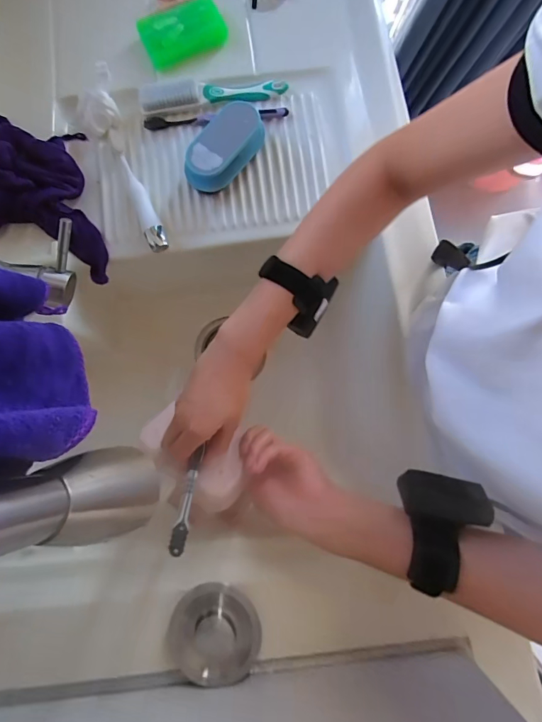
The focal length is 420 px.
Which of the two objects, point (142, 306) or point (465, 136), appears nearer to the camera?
point (465, 136)

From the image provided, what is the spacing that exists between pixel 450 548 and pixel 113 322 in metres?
0.529

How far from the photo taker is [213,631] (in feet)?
1.419

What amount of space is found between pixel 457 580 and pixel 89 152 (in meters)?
0.596

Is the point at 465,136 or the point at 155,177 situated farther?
the point at 155,177

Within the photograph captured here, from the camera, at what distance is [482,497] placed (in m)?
0.397

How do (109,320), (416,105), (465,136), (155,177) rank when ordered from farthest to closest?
(416,105) > (109,320) > (155,177) > (465,136)

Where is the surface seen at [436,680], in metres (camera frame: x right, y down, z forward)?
(0.131, 0.256, 0.420)

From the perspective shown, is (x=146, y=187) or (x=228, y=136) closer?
(x=228, y=136)

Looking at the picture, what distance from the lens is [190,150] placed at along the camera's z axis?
425 mm

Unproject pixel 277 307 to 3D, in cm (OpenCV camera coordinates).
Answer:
(0.1, -5.7, 38.5)

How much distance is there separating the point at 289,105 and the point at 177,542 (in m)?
0.510

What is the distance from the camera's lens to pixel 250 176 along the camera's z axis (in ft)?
1.621

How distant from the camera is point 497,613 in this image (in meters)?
0.395

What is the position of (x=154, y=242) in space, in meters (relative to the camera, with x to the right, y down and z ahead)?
(-0.141, -0.146, 0.458)

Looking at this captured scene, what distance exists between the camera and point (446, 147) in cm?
31.0

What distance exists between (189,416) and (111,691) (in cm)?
27.1

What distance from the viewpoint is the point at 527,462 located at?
11.70 inches

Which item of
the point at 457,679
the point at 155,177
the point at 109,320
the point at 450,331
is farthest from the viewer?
the point at 109,320

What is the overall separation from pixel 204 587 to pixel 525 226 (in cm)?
45.7

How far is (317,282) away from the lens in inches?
15.19

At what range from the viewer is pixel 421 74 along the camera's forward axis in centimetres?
97.2

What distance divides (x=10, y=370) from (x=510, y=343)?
292mm
